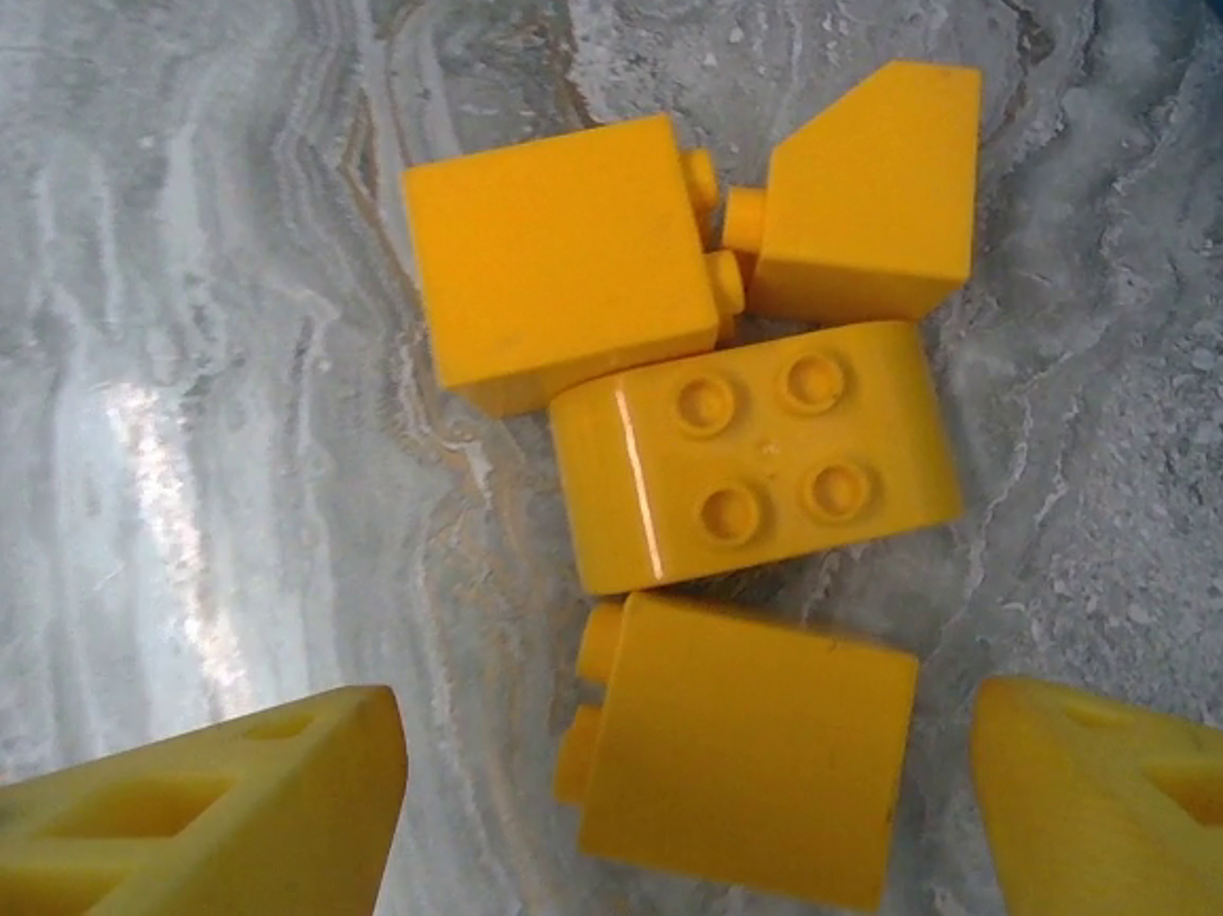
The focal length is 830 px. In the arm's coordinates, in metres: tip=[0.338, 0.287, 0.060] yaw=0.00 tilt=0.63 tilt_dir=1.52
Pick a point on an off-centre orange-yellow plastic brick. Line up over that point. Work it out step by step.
Off-centre orange-yellow plastic brick: at (735, 758)
Spot straight below the gripper: (685, 706)
Gap right in the picture ~ 0.006 m
Gap up in the picture ~ -0.007 m
Picture right, in the arm's axes = (cos(yaw), sin(yaw)) = (cos(0.00), sin(0.00)) = (1.000, 0.000)
Picture up, in the arm's axes = (-sin(yaw), cos(yaw)) = (0.000, 1.000)
Move = gap right * picture right + gap up * picture up = 0.006 * (1.000, 0.000) + (-0.007) * (0.000, 1.000) = (0.006, -0.007) m
New position = tip + move = (0.338, 0.287) + (0.006, -0.007) = (0.344, 0.280) m
Length of the move = sqrt(0.006**2 + (-0.007)**2) = 0.009 m
Lined up already (within 0.02 m)? 0.009 < 0.02, so yes
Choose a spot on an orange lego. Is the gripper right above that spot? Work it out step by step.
Orange lego: at (764, 451)
Spot straight below the gripper: (685, 706)
Gap right in the picture ~ 0.012 m
Gap up in the picture ~ 0.033 m
Picture right, in the arm's axes = (cos(yaw), sin(yaw)) = (cos(0.00), sin(0.00)) = (1.000, 0.000)
Picture up, in the arm's axes = (-sin(yaw), cos(yaw)) = (0.000, 1.000)
Move = gap right * picture right + gap up * picture up = 0.012 * (1.000, 0.000) + 0.033 * (0.000, 1.000) = (0.012, 0.033) m
New position = tip + move = (0.338, 0.287) + (0.012, 0.033) = (0.350, 0.320) m
Length of the move = sqrt(0.012**2 + 0.033**2) = 0.035 m
Lined up (within 0.02 m)? 0.035 >= 0.02, so no
